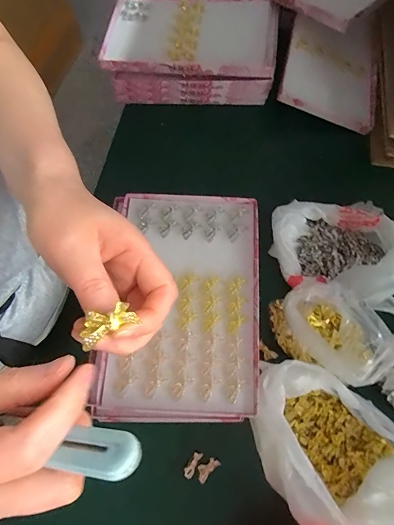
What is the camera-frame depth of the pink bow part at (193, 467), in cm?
42.5
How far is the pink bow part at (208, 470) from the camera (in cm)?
42.4
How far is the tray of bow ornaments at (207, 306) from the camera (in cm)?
43.7
